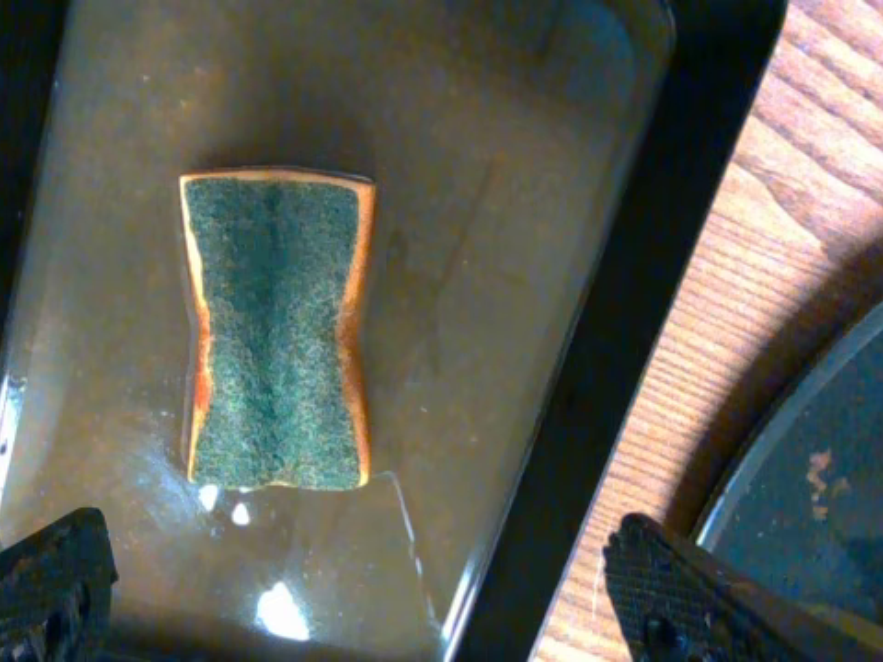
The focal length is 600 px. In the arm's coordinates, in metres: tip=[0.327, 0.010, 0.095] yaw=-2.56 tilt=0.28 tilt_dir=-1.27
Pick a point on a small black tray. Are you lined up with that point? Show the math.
Small black tray: at (714, 35)
Spot straight below the gripper: (335, 399)
Offset right in the picture: about 0.104 m
Offset up in the picture: about 0.102 m
Picture right, in the arm's axes = (cos(yaw), sin(yaw)) = (cos(-2.56), sin(-2.56)) = (-0.836, -0.549)
Picture up, in the arm's axes = (-sin(yaw), cos(yaw)) = (0.549, -0.836)
Move = offset right * picture right + offset up * picture up = 0.104 * (-0.836, -0.549) + 0.102 * (0.549, -0.836) = (-0.031, -0.142) m
Target = tip + move = (0.327, 0.010) + (-0.031, -0.142) = (0.296, -0.132) m
Length of the move = sqrt((-0.031)^2 + (-0.142)^2) = 0.145 m
Lined up (within 0.02 m)? 0.145 >= 0.02, so no
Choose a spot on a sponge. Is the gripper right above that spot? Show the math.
Sponge: at (276, 221)
Spot straight below the gripper: (335, 399)
Offset right in the picture: about -0.016 m
Offset up in the picture: about 0.050 m
Picture right, in the arm's axes = (cos(yaw), sin(yaw)) = (cos(-2.56), sin(-2.56)) = (-0.836, -0.549)
Picture up, in the arm's axes = (-sin(yaw), cos(yaw)) = (0.549, -0.836)
Move = offset right * picture right + offset up * picture up = -0.016 * (-0.836, -0.549) + 0.050 * (0.549, -0.836) = (0.041, -0.033) m
Target = tip + move = (0.327, 0.010) + (0.041, -0.033) = (0.368, -0.023) m
Length of the move = sqrt(0.041^2 + (-0.033)^2) = 0.053 m
Lined up (within 0.02 m)? 0.053 >= 0.02, so no
